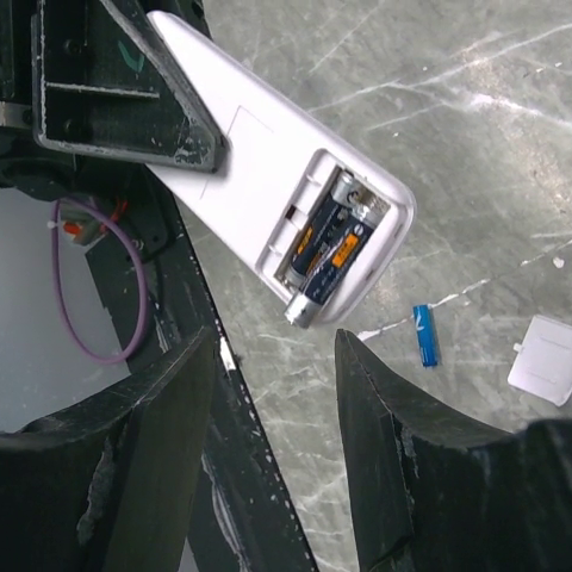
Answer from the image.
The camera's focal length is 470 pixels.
[request] Relative to the small blue battery near (421, 312), is a leftward gripper move in the camera view a move toward or away from it?
A: away from
B: toward
[reply] A
[request] Would telling the robot to swing its gripper leftward in the camera frame send it away from it or toward it, with respect to the small blue battery near (421, 312)?
A: away from it
B: toward it
[reply] A
[request] If I pad the canvas so the battery cover near (554, 350) ends up centred, which side needs no padding, left or right?
A: right
B: left
[reply] B
